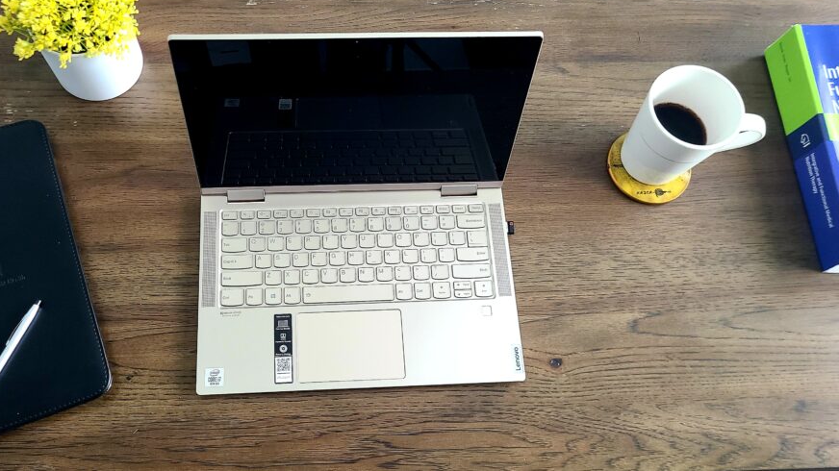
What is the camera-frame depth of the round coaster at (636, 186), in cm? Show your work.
Opposite edges: (608, 150), (684, 193)
Real size parallel to the image plane ≈ 11.0 cm
Size in the image = √((684 - 608)² + (193 - 150)²) = 87 px
Focal length ≈ 630 px
Distance from the camera = focal length · real size / size in the image = 630 · 11.0 / 87 = 79.7 cm
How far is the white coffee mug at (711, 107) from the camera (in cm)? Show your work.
Opposite edges: (627, 173), (759, 115)
Real size parallel to the image plane ≈ 16.7 cm
Size in the image = √((759 - 627)² + (173 - 115)²) = 144 px
Distance from the camera = focal length · real size / size in the image = 630 · 16.7 / 144 = 73.1 cm
